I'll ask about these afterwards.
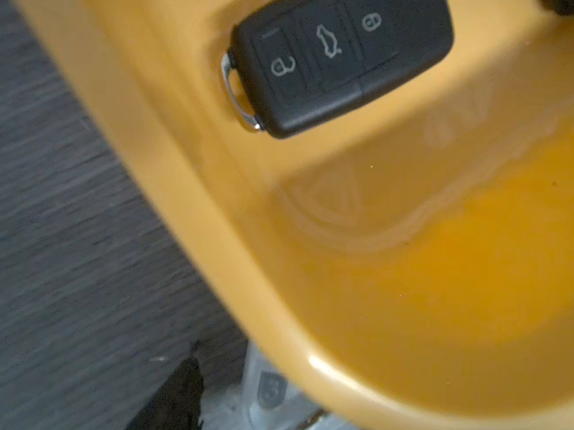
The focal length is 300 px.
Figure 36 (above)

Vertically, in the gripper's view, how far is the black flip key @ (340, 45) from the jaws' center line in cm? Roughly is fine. up: 9
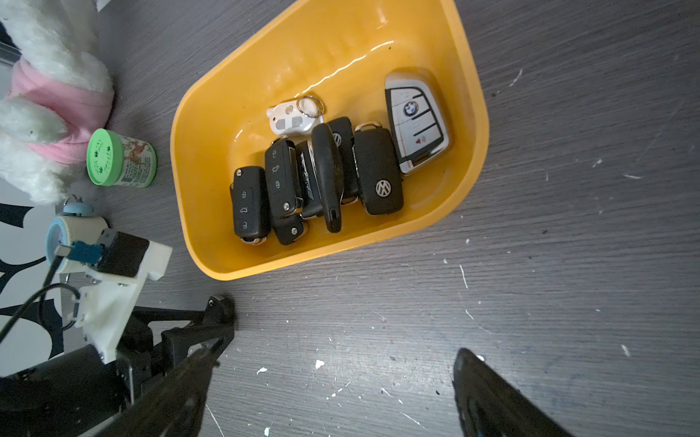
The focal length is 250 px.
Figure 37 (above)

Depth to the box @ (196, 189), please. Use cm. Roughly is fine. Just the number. 24
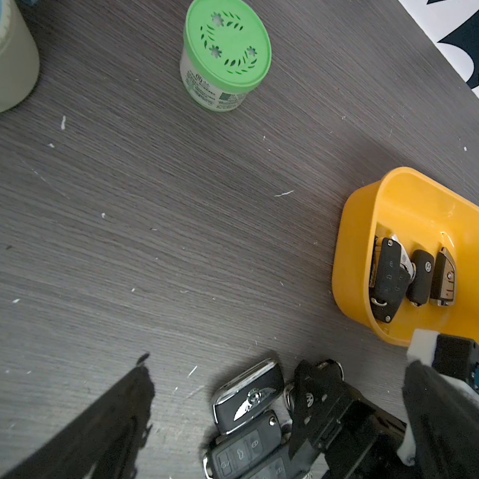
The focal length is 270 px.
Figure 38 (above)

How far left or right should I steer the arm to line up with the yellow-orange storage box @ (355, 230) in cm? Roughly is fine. right: 8
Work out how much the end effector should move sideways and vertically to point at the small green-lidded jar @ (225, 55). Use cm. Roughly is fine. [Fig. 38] left: 4; up: 11
